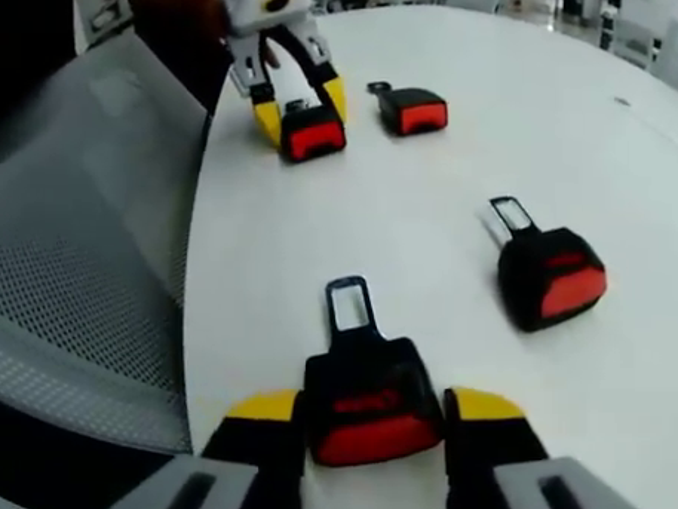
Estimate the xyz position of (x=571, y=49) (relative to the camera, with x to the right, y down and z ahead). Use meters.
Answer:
(0.640, -0.586, 0.552)

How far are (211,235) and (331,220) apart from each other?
0.296 feet

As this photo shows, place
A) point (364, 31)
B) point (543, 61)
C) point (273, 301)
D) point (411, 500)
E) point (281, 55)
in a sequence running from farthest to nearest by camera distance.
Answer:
point (364, 31) → point (281, 55) → point (543, 61) → point (273, 301) → point (411, 500)

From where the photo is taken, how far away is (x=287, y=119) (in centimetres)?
25.9

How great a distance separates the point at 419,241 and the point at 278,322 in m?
0.093

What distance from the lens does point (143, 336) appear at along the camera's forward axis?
0.159 metres

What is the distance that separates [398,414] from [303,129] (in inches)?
8.58

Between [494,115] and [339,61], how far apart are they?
0.334m

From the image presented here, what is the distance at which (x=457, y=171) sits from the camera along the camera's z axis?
220 millimetres

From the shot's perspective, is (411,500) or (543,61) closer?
(411,500)

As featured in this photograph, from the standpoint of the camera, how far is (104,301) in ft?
0.470

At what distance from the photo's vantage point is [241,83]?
25.4 centimetres

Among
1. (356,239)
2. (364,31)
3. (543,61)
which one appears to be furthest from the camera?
(364,31)

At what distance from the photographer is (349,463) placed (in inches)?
3.89

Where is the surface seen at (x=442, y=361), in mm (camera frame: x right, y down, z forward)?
(46, 49, 131)

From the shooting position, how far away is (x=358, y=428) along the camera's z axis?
97mm

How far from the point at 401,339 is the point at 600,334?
0.109 meters

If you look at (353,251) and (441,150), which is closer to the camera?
(353,251)

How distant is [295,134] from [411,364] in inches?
7.83

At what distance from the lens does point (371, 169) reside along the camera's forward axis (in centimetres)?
23.5

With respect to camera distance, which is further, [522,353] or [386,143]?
[386,143]

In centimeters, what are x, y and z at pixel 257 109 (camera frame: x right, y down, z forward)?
(-7.7, -13.4, 26.1)

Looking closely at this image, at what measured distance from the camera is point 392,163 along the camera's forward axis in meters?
0.237
